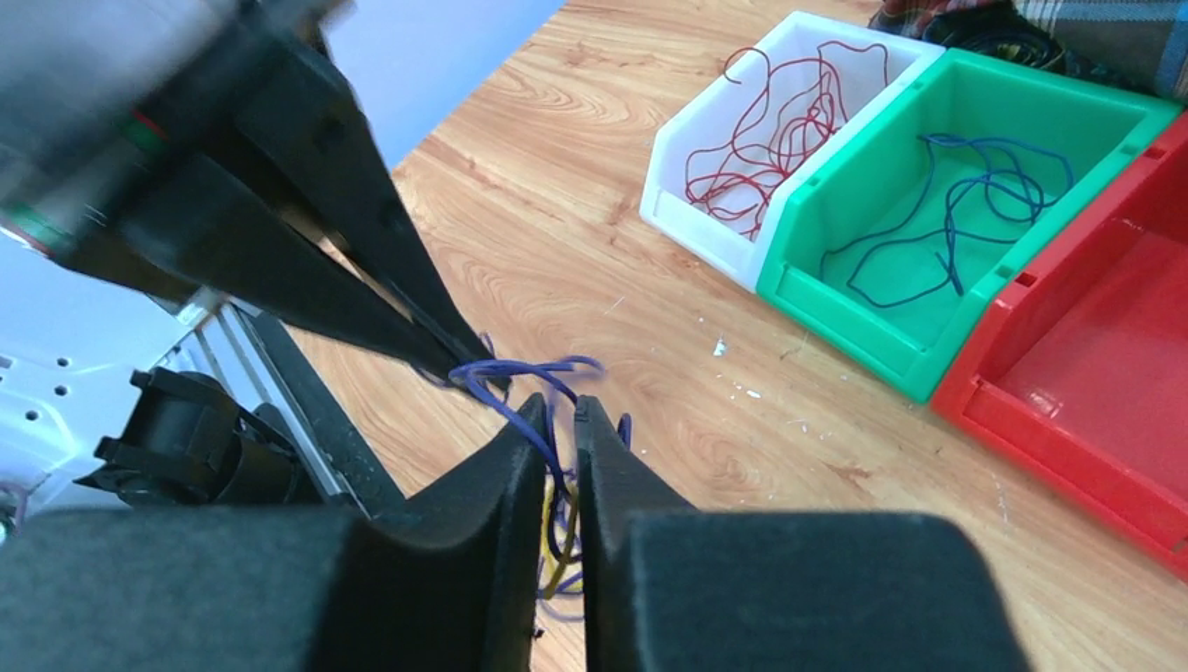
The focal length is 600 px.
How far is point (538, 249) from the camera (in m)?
0.532
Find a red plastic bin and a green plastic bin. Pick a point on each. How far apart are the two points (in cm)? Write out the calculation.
Red plastic bin: pixel (1062, 388), depth ≈ 31.1 cm
Green plastic bin: pixel (979, 97), depth ≈ 35.6 cm
Offset across the image ≈ 17.0 cm
Depth offset = 35.6 - 31.1 = 4.5 cm
Total distance = √(offset across the image² + depth offset²) = √(17.0² + 4.5²) = 17.6 cm
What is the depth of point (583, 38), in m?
0.689
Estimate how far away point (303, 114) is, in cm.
12.0
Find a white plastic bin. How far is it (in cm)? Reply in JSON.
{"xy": [699, 129], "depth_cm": 43.2}
